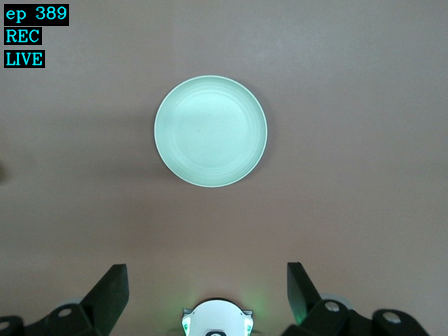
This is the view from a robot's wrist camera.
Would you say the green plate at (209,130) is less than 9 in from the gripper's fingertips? no
